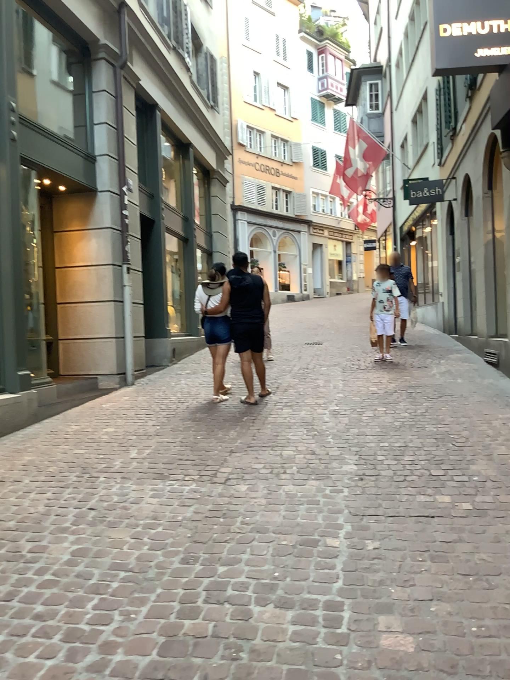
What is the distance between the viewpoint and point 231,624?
2148mm

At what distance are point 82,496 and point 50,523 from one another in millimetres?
393

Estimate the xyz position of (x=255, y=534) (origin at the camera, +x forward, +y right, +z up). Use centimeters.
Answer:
(292, 1, -104)

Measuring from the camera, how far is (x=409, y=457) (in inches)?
158

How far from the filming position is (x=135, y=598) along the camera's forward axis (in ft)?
7.80

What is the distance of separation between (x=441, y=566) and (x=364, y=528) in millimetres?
502

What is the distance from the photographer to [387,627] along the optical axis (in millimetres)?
2082

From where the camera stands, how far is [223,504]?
3.34 metres

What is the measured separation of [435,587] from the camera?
232 centimetres

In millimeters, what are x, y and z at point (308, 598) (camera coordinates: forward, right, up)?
(2299, 221, -1078)

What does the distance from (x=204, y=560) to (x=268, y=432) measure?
2.25 metres

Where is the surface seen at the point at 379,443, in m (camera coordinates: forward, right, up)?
(4.39, 0.98, -0.86)

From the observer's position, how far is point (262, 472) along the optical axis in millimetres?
3877

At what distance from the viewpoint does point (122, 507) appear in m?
3.36

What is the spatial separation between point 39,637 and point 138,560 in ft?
2.02

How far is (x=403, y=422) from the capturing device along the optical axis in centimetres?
492
